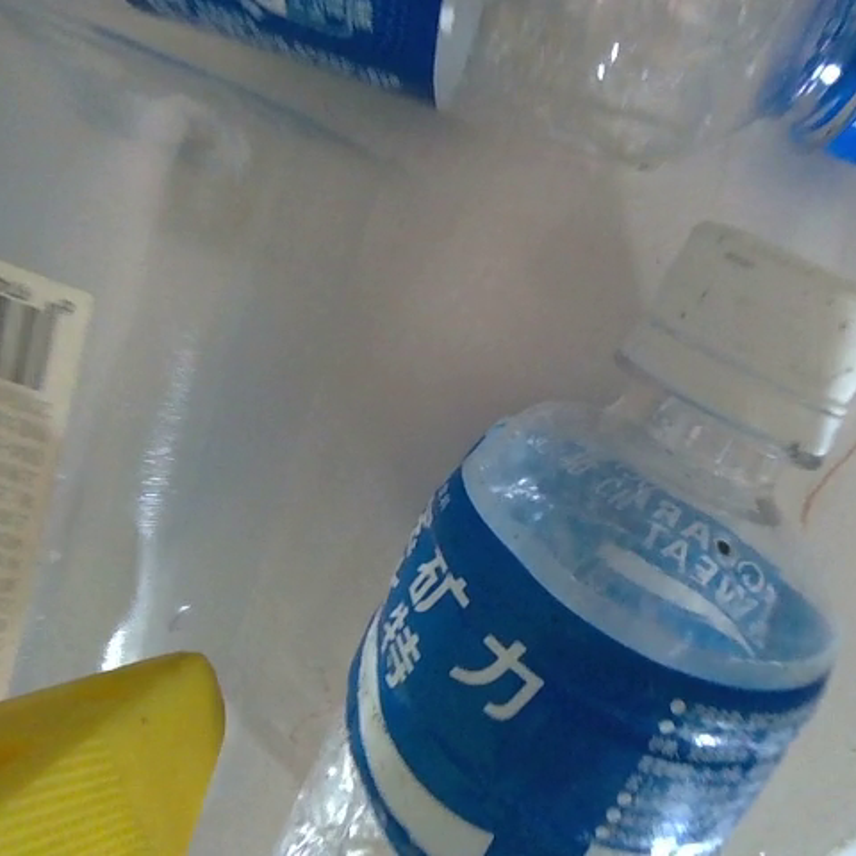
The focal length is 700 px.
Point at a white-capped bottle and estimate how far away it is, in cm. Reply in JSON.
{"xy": [603, 678], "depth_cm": 7.8}
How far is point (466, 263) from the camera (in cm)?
13.0
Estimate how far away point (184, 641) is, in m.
0.154
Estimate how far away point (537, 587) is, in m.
0.082
